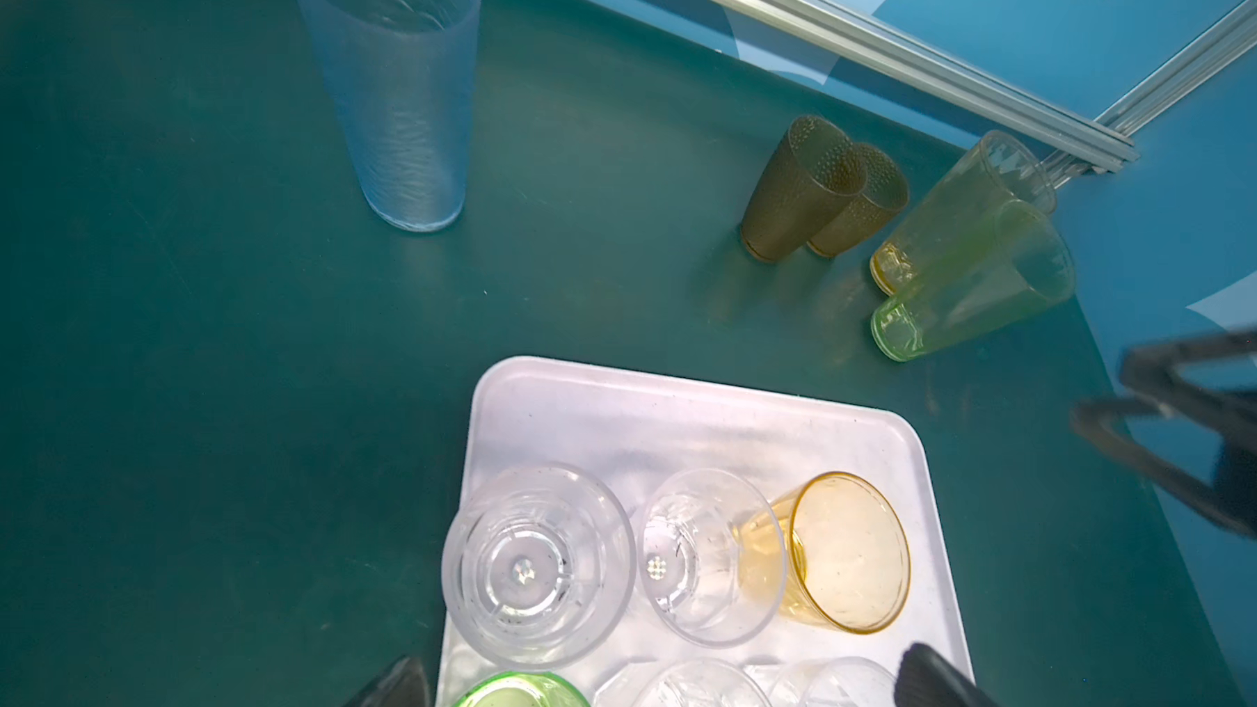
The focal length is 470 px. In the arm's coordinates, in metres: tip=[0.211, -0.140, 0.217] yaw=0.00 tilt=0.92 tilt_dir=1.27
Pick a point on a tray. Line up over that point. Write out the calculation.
Tray: pixel (628, 425)
Spot straight below the gripper: (531, 639)
Gap right in the picture ≈ 0.059 m
Gap up in the picture ≈ 0.126 m
Picture right, in the arm's axes = (cos(yaw), sin(yaw)) = (cos(0.00), sin(0.00)) = (1.000, 0.000)
Picture up, in the arm's axes = (-sin(yaw), cos(yaw)) = (0.000, 1.000)
Move = gap right × picture right + gap up × picture up = 0.059 × (1.000, 0.000) + 0.126 × (0.000, 1.000) = (0.059, 0.126) m
Goal = tip + move = (0.211, -0.140) + (0.059, 0.126) = (0.270, -0.014) m
Length of the move = √(0.059² + 0.126²) = 0.139 m
Lined up before moving (within 0.02 m)? 0.139 ≥ 0.02, so no
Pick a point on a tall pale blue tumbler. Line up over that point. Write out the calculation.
Tall pale blue tumbler: pixel (391, 92)
Spot straight below the gripper: (531, 639)
Gap right in the picture ≈ -0.100 m
Gap up in the picture ≈ 0.233 m
Picture right, in the arm's axes = (cos(yaw), sin(yaw)) = (cos(0.00), sin(0.00)) = (1.000, 0.000)
Picture up, in the arm's axes = (-sin(yaw), cos(yaw)) = (0.000, 1.000)
Move = gap right × picture right + gap up × picture up = -0.100 × (1.000, 0.000) + 0.233 × (0.000, 1.000) = (-0.100, 0.233) m
Goal = tip + move = (0.211, -0.140) + (-0.100, 0.233) = (0.111, 0.093) m
Length of the move = √((-0.100)² + 0.233²) = 0.254 m
Lined up before moving (within 0.02 m)? 0.254 ≥ 0.02, so no
